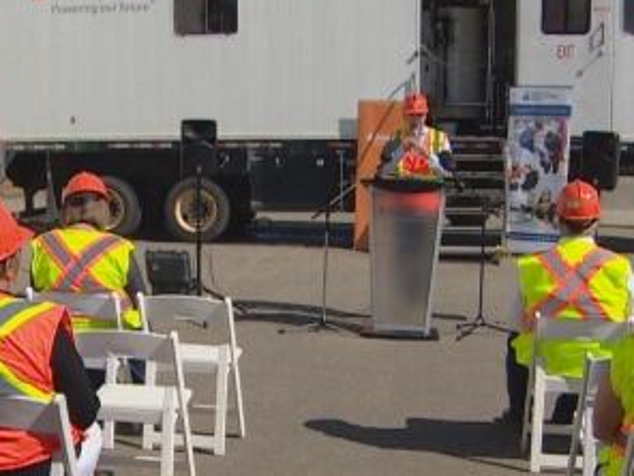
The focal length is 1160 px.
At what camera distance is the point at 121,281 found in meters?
6.13

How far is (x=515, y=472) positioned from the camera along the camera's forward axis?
5.95m

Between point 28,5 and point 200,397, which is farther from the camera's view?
point 28,5

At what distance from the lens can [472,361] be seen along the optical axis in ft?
28.5

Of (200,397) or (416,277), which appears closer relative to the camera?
(200,397)

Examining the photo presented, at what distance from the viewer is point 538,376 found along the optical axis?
5.68m

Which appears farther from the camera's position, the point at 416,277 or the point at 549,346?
the point at 416,277

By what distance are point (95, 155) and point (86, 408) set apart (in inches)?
489

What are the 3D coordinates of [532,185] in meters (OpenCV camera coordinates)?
(2.67, -0.64, 14.50)

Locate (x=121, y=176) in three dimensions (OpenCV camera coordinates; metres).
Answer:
(-2.72, -0.84, 16.15)

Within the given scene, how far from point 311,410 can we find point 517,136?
8088mm

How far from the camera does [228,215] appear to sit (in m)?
16.0

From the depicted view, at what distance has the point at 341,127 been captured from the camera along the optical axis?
602 inches

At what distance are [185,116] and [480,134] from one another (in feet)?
13.7

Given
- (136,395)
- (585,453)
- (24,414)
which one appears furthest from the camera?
(136,395)

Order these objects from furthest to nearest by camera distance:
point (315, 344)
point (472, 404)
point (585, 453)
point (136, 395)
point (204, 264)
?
point (204, 264)
point (315, 344)
point (472, 404)
point (136, 395)
point (585, 453)

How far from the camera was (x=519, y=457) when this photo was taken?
6230 millimetres

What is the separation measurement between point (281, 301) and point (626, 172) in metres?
9.28

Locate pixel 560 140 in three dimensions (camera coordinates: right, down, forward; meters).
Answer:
(2.99, -1.19, 14.40)

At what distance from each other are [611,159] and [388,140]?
277 centimetres

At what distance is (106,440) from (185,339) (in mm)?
3857

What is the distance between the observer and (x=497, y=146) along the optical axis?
50.9ft

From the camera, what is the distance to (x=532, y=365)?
6080 mm
